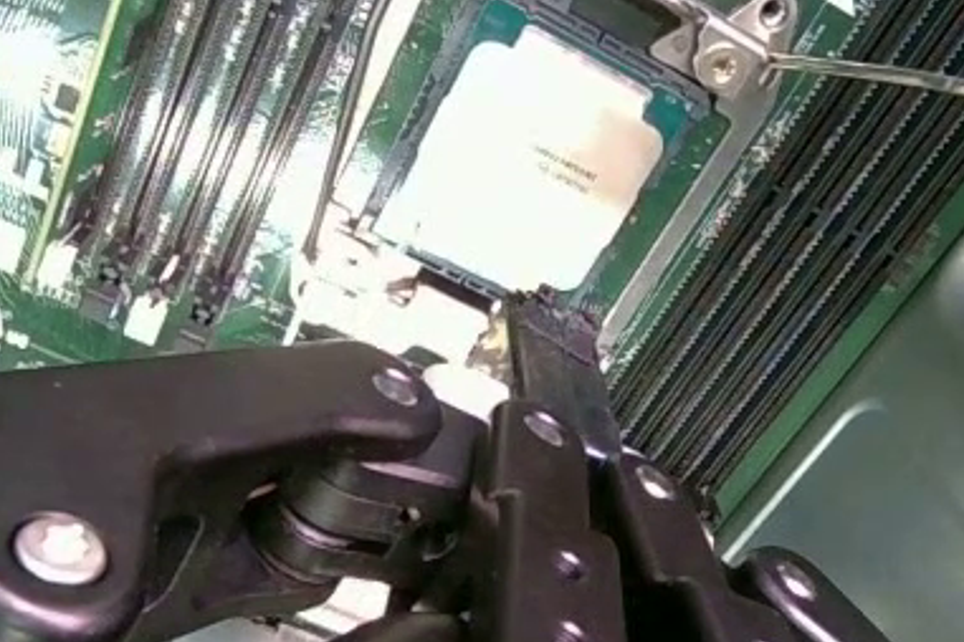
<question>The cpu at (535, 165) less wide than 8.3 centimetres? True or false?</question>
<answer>True</answer>
